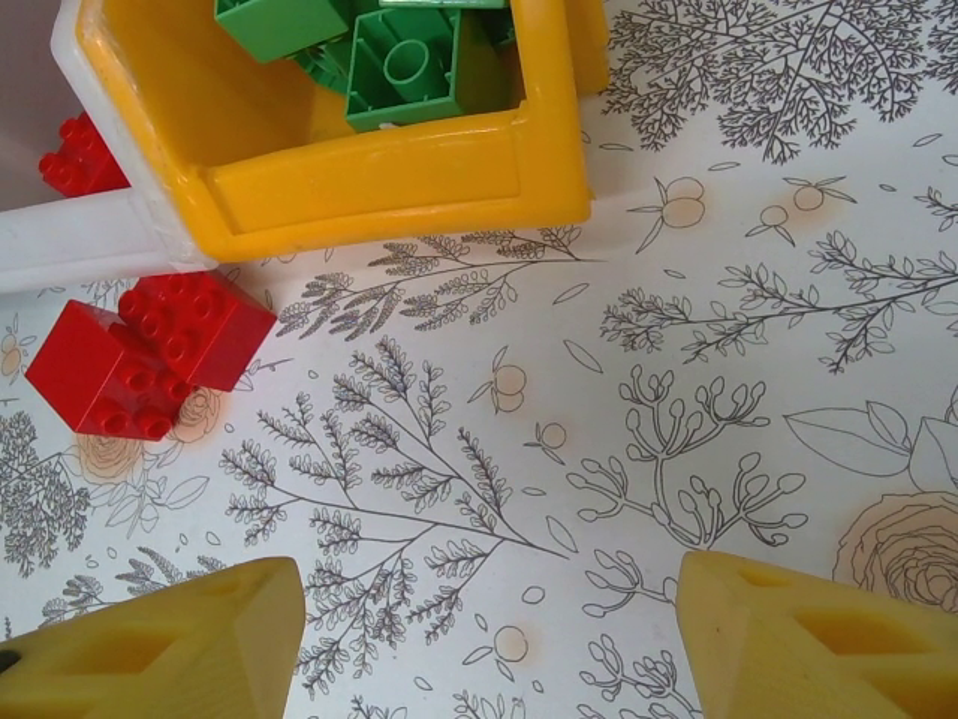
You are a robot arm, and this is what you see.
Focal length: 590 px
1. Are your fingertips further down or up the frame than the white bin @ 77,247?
down
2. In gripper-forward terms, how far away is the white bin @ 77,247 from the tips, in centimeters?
12.5 centimeters
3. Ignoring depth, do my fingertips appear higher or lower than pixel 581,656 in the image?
higher
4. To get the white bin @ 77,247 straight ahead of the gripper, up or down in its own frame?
up
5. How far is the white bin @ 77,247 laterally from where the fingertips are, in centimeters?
left: 13.8 centimeters
